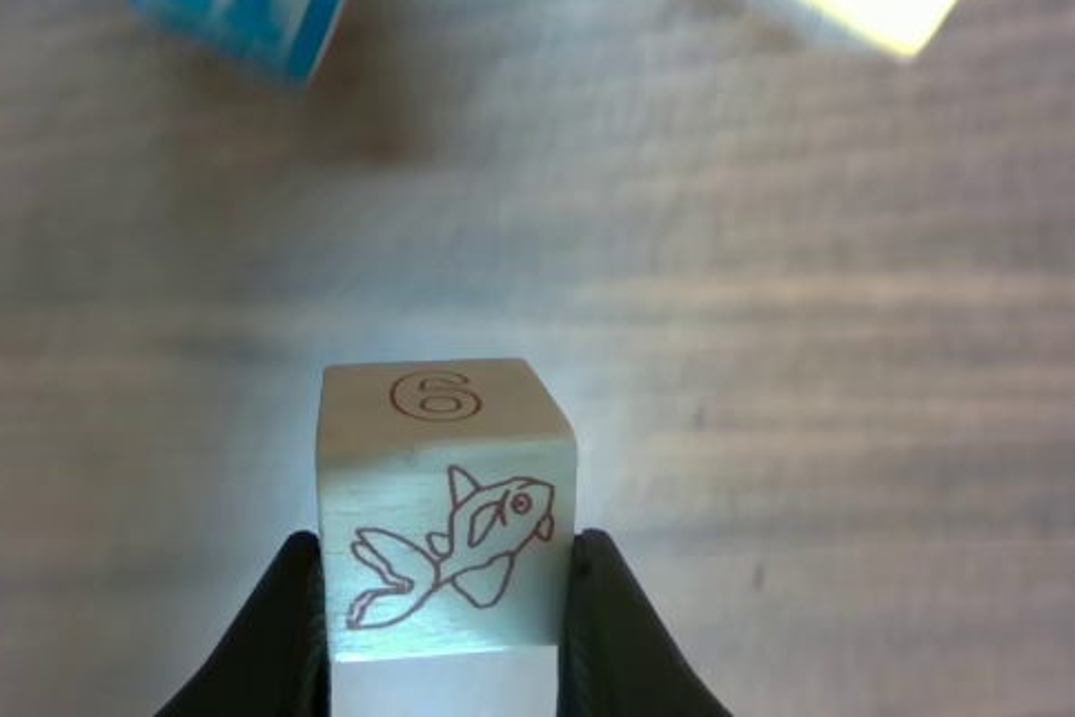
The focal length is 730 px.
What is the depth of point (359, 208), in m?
0.15
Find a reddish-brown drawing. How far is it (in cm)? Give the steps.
Pixel: (499, 517)
Endpoints: (356, 557), (553, 522)
Size in the image = √((553 - 356)² + (557 - 522)²) = 200 px
Physical size ≈ 2.4 cm
Distance = focal length × physical size / size in the image = 730 × 2.4 / 200 = 8.8 cm
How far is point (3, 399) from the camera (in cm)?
16.9
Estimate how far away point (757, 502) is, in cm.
19.6
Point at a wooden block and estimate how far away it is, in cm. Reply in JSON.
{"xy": [444, 435], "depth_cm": 8.6}
